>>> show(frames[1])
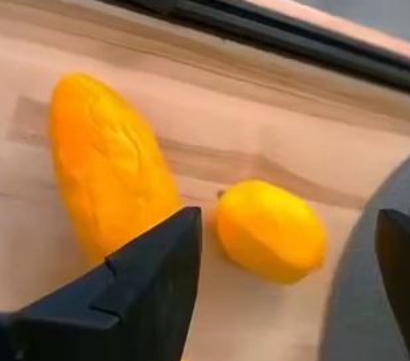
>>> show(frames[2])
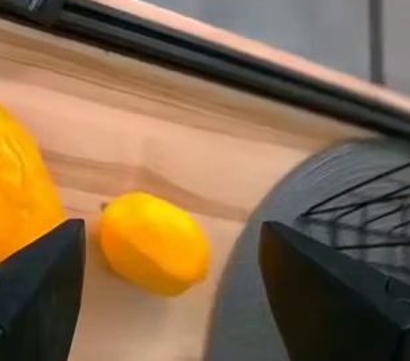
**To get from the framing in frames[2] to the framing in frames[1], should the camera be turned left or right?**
left

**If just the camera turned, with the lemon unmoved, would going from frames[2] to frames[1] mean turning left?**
yes

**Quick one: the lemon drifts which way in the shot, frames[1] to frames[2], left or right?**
left

